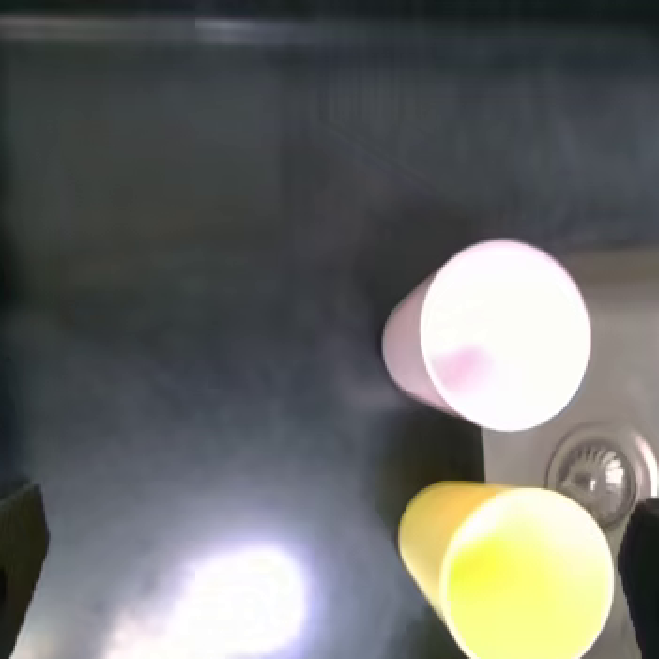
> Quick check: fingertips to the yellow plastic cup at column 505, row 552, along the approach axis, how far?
About 14.5 cm along the axis.
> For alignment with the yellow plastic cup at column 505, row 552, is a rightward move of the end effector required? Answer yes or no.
Yes.
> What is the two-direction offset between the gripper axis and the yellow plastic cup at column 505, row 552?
The gripper should go 8.6 cm to the right and 14.2 cm down.
